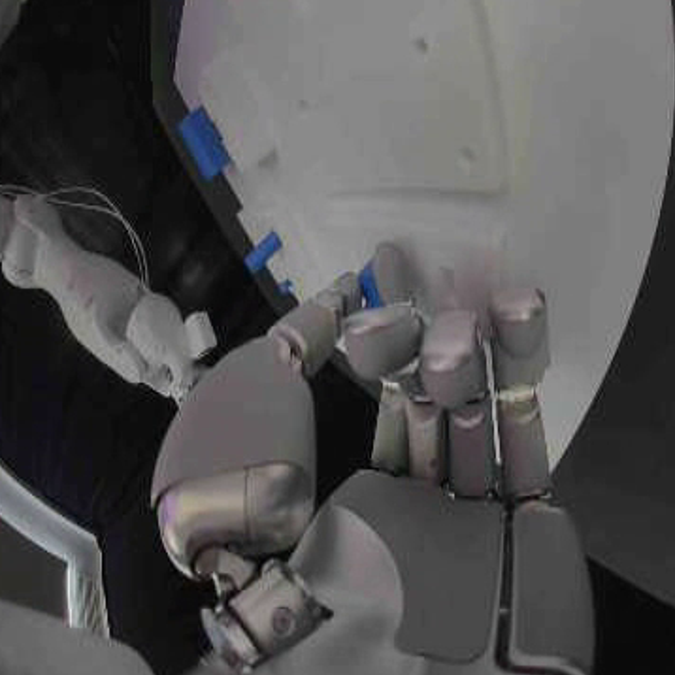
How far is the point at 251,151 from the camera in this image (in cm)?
16.1

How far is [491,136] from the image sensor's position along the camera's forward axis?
2.33 inches

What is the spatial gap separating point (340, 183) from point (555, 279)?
10.5 centimetres

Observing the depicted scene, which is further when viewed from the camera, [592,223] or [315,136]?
[315,136]

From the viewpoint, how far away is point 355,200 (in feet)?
0.43

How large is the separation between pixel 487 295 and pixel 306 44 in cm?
11.9

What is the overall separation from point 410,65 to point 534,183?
0.169ft

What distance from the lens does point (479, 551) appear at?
57mm

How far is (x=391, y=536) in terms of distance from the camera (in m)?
0.06

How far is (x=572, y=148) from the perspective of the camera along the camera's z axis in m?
0.05

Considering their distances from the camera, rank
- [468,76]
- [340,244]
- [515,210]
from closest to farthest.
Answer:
[468,76] → [515,210] → [340,244]

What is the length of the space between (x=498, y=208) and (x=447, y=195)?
2.1cm

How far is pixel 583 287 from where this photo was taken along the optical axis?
0.07 meters

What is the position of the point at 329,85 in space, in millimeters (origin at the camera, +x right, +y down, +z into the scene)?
(-6, -84, 89)

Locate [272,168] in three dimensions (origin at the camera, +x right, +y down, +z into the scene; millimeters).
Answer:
(-52, -102, 179)

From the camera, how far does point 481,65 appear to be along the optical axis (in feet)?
0.16

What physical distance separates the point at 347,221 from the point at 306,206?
4.2cm

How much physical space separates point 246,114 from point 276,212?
0.08 meters

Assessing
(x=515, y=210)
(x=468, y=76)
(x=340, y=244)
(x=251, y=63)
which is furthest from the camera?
(x=340, y=244)

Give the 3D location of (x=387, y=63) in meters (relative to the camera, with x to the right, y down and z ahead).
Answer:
(0.015, -0.074, 0.067)

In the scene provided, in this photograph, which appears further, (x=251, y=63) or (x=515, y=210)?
(x=251, y=63)

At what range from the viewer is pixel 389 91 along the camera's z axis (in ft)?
0.24
